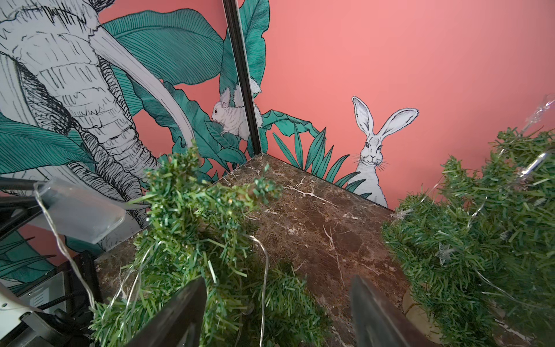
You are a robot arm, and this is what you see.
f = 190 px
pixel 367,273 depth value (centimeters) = 46.5
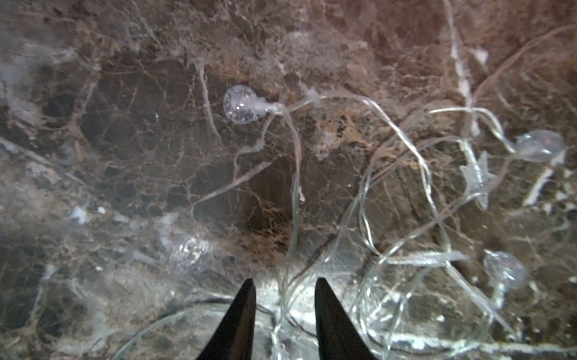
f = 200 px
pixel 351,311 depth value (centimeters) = 12.0
